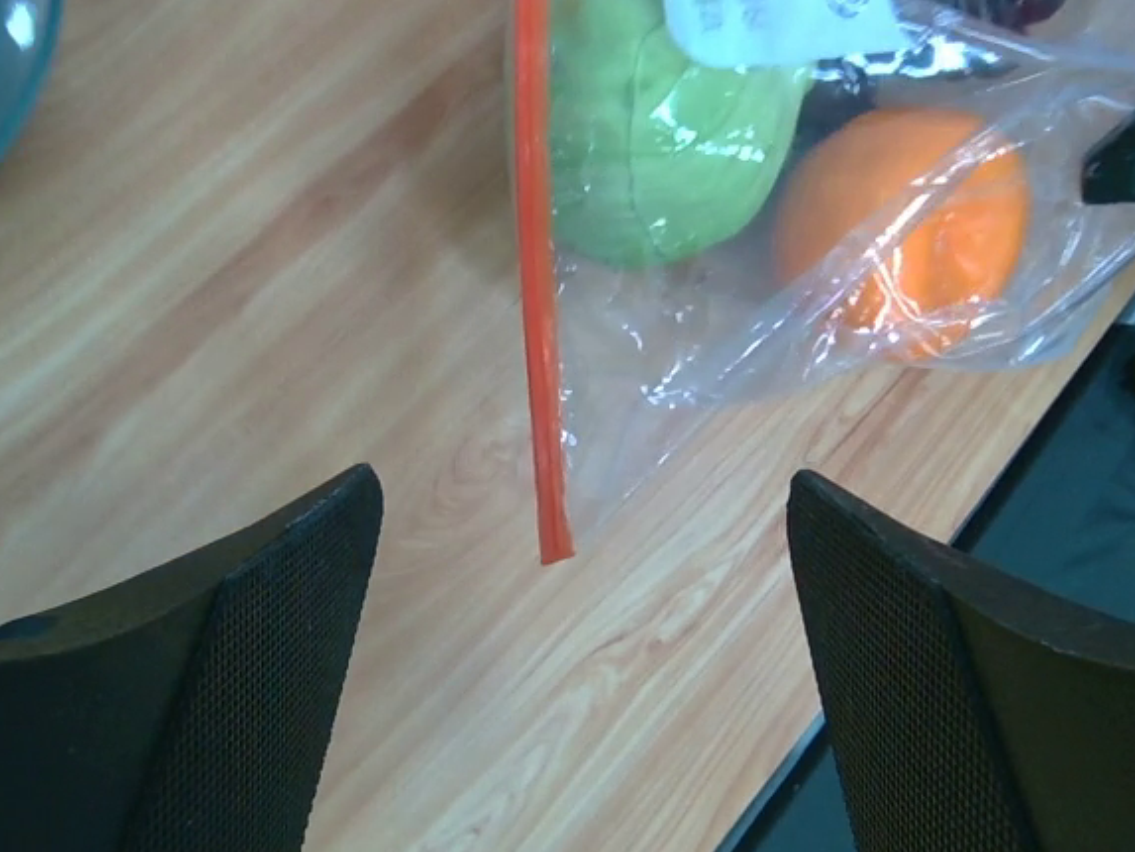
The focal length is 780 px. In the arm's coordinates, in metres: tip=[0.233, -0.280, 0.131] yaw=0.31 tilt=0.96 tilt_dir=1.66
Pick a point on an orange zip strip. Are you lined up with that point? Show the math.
Orange zip strip: pixel (545, 415)
Where the gripper would land if it went straight down: (549, 489)
Error right in the image ≈ -0.001 m
Error up in the image ≈ 0.016 m
Image right, in the arm's axes = (cos(yaw), sin(yaw)) = (cos(0.31), sin(0.31)) = (0.952, 0.305)
Image up, in the arm's axes = (-sin(yaw), cos(yaw)) = (-0.305, 0.952)
Move = error right × image right + error up × image up = -0.001 × (0.952, 0.305) + 0.016 × (-0.305, 0.952) = (-0.006, 0.015) m
Goal = tip + move = (0.233, -0.280) + (-0.006, 0.015) = (0.227, -0.265) m
Distance to move = √((-0.006)² + 0.015²) = 0.016 m
Lined up (within 0.02 m)? 0.016 < 0.02, so yes
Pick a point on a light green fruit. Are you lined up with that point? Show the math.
Light green fruit: pixel (668, 145)
Where the gripper would land if it went straight down: (549, 489)
Error right in the image ≈ 0.033 m
Error up in the image ≈ 0.085 m
Image right, in the arm's axes = (cos(yaw), sin(yaw)) = (cos(0.31), sin(0.31)) = (0.952, 0.305)
Image up, in the arm's axes = (-sin(yaw), cos(yaw)) = (-0.305, 0.952)
Move = error right × image right + error up × image up = 0.033 × (0.952, 0.305) + 0.085 × (-0.305, 0.952) = (0.005, 0.091) m
Goal = tip + move = (0.233, -0.280) + (0.005, 0.091) = (0.238, -0.189) m
Distance to move = √(0.005² + 0.091²) = 0.091 m
Lined up (within 0.02 m)? 0.091 ≥ 0.02, so no
